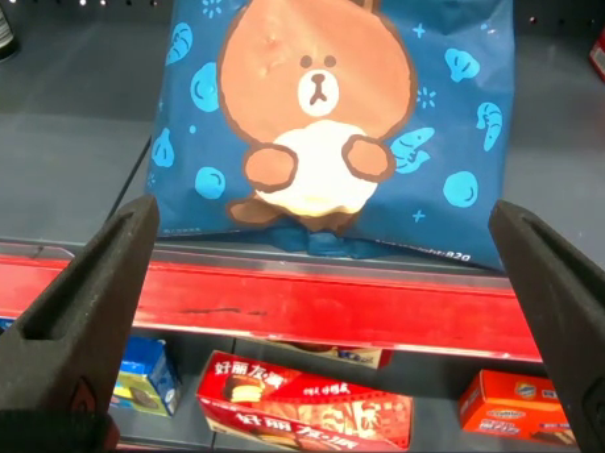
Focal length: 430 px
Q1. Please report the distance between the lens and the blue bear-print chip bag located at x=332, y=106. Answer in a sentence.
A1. The range from the camera to the blue bear-print chip bag located at x=332, y=106 is 18.7 centimeters.

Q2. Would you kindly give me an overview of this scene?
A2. The photo looks down at dark shelves with a red strip along the edge of the upper one, where a big blue bag with a cartoon bear rests between two dark gripper fingers. Below it are several packaged items, including a red box with Chinese writing, a blue box and an orange box.

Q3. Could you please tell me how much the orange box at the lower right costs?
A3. Sorry, the photo doesn't show its price.

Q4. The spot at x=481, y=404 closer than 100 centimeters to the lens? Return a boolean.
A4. true

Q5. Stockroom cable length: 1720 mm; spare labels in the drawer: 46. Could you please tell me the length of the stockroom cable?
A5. The stockroom cable is 1720 mm long.

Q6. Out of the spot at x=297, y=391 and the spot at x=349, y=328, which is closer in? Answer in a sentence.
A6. In the comparison between the spot at x=297, y=391 and the spot at x=349, y=328, the closer to the camera is the spot at x=349, y=328.

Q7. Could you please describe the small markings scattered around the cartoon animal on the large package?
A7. They are light blue drawings, including shell-like and rounded shapes, along with small white sparkles.

